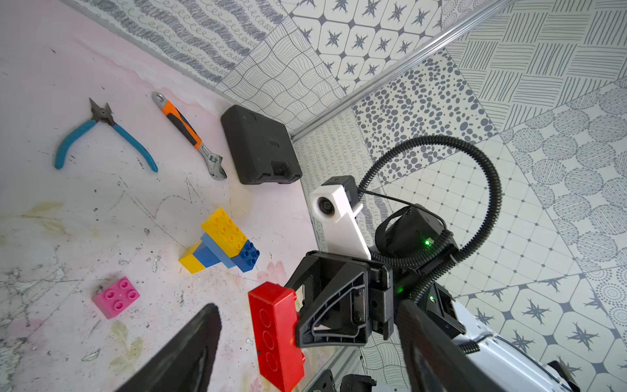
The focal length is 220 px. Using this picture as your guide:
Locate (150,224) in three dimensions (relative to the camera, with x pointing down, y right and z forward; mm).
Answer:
(50, -248, 345)

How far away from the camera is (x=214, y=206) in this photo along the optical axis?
0.459m

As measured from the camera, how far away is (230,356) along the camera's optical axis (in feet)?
1.228

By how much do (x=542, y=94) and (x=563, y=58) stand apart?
0.089 m

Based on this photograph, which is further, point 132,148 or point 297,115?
point 297,115

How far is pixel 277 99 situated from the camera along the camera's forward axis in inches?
29.20

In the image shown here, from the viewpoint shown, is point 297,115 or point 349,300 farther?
point 297,115

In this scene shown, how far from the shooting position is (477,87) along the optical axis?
0.637m

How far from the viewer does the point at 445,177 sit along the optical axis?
65.4 centimetres

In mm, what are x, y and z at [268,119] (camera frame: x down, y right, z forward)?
(-199, -121, 657)

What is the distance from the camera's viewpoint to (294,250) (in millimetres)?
637

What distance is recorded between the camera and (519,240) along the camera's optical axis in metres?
0.554

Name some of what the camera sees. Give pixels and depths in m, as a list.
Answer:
- pink square brick [115,297]: 0.265 m

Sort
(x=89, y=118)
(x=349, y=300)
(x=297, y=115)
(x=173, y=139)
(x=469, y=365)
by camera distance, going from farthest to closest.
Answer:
(x=297, y=115) → (x=173, y=139) → (x=89, y=118) → (x=349, y=300) → (x=469, y=365)

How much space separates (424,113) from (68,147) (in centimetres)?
82.5

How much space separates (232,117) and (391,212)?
1.809 feet

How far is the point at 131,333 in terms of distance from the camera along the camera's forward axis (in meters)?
0.279

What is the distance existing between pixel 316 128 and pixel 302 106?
0.133 metres
